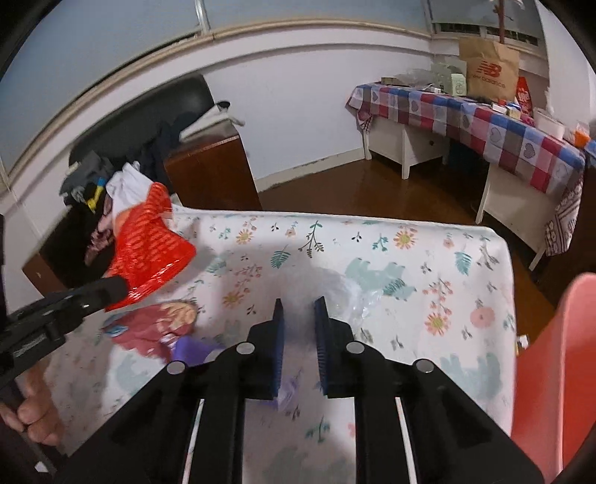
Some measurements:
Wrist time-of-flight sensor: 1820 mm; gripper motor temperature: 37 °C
how far is pixel (307, 120) from the point at pixel (149, 328) in real life
Measure in m.
1.370 meters.
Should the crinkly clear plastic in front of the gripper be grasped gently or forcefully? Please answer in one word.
Gently
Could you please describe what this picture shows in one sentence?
A black two-fingered gripper reaches over a floral-patterned surface scattered with plastic wrappers, with a hand-held second gripper at the left and a cluttered table in the background.
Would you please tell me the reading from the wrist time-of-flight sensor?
1820 mm
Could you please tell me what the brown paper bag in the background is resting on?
A table with a checkered cloth
The point at pixel (149, 328) is how far from the camera (m)?
0.159 meters.
